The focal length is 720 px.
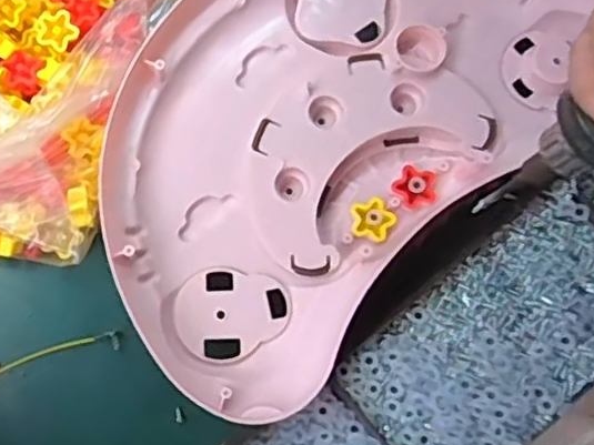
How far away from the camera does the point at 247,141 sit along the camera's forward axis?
1.435 feet

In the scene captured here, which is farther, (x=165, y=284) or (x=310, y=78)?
(x=310, y=78)

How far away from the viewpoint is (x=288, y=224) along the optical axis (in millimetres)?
429

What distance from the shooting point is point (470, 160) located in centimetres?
45.6

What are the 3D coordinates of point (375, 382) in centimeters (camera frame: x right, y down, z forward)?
(4.2, 8.9, 41.5)

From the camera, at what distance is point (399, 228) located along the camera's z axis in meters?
0.45

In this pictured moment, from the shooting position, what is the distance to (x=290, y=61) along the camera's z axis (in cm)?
45.5

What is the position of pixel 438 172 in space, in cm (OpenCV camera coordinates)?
(8.4, -3.1, 45.9)

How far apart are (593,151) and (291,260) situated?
17.6cm

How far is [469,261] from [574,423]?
11.2cm

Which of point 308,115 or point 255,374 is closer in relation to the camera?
point 255,374

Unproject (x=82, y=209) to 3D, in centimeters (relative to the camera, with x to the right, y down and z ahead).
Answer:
(-12.9, -0.8, 41.9)

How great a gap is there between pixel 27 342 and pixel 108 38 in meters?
0.20

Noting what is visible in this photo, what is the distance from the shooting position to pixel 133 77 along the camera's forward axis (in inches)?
16.29

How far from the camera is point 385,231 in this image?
0.45 meters

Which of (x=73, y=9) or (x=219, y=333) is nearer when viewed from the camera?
(x=219, y=333)

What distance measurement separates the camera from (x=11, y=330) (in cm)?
42.3

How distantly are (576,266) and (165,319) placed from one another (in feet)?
0.79

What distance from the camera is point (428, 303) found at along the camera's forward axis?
0.43m

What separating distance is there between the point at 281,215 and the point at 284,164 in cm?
3.1

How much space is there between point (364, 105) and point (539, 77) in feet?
0.35
